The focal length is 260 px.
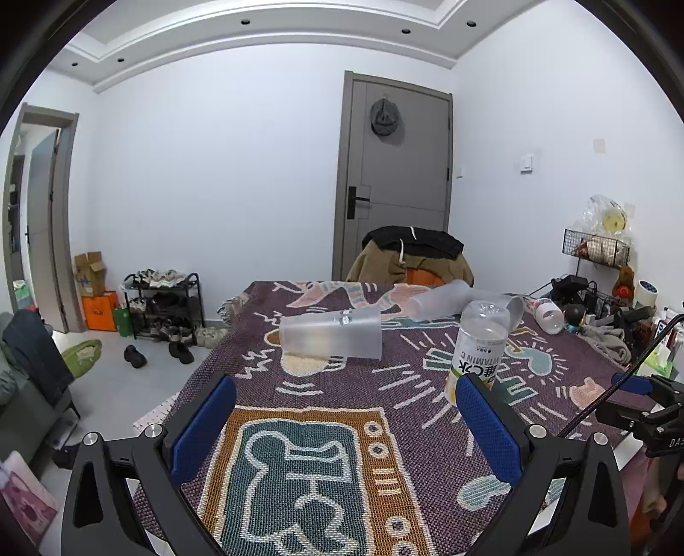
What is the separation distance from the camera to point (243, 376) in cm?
32.9

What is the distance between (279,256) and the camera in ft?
6.058

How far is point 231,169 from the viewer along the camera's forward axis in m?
1.583

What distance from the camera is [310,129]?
157.6cm

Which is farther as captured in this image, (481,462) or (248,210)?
(248,210)

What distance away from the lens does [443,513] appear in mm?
157

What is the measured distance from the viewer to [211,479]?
0.564 ft

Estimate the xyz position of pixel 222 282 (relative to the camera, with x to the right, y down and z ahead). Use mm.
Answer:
(-923, -115, 1838)

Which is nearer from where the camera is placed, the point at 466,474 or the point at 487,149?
the point at 466,474

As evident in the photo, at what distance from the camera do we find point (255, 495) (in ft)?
0.556

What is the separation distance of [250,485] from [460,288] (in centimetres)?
56.6

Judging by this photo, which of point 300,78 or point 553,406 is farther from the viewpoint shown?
point 300,78

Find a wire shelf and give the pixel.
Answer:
[596,250]

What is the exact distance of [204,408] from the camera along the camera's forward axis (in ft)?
0.254

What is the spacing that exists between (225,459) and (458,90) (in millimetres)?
2431

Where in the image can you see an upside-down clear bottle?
[476,350]

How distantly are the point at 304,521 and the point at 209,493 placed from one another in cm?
8.5

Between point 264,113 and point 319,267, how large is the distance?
1.234 metres

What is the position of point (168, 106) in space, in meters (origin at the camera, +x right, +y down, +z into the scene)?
(-1.371, -1.486, 1.292)
